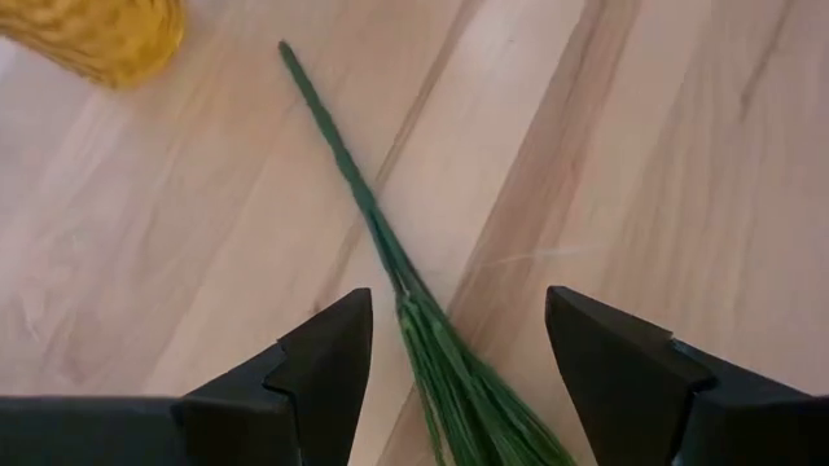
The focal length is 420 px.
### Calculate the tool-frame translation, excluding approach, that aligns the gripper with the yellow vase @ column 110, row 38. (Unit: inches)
Shift 5.2 in left and 2.9 in up.

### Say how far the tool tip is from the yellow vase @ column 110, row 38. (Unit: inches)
That's about 6.8 in.

